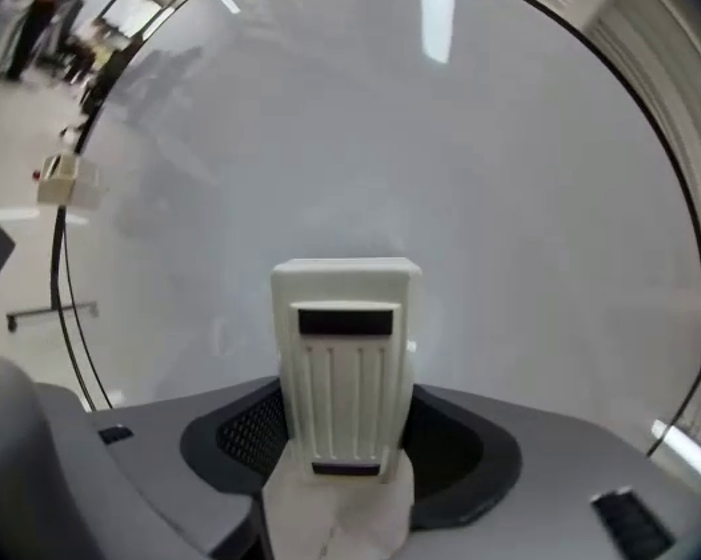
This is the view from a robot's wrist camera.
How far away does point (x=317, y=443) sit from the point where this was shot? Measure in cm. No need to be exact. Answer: 8 centimeters
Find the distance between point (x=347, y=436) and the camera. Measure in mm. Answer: 79 millimeters
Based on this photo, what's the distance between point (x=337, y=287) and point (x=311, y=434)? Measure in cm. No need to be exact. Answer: 7 centimeters
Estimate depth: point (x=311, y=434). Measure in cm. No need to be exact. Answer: 8 centimeters
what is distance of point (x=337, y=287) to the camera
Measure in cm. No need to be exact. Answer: 7 centimeters
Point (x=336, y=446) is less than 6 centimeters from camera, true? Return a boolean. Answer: False
